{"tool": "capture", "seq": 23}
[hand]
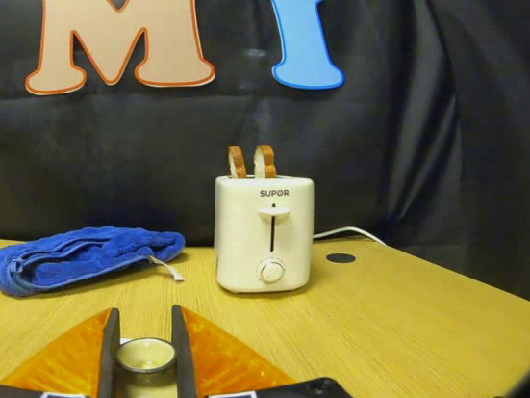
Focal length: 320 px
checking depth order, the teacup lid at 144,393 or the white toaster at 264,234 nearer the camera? The teacup lid is closer to the camera.
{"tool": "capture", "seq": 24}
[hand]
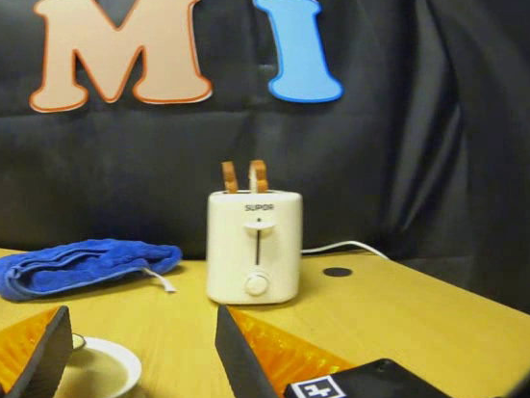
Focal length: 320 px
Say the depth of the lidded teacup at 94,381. About 0.14 metres.
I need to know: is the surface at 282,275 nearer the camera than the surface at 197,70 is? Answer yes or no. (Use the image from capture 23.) Yes
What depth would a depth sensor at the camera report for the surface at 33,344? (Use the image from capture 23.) Maybe 0.21 metres.
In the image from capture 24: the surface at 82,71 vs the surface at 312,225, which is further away The surface at 312,225 is the farther one.
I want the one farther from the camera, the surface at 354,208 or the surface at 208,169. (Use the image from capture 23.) The surface at 354,208 is more distant.
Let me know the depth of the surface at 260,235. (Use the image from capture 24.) Approximately 0.42 metres.
